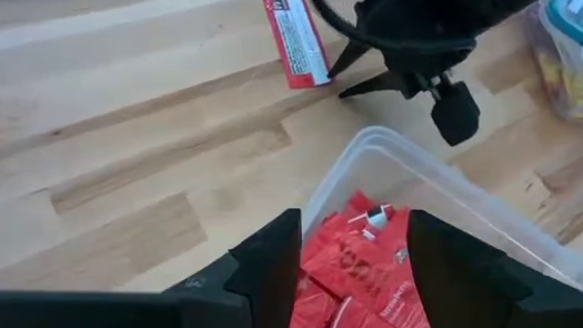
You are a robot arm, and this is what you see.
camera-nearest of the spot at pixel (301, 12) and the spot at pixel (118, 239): The spot at pixel (118, 239).
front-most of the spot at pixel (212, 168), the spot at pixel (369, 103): The spot at pixel (212, 168).
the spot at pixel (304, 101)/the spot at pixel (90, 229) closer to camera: The spot at pixel (90, 229).
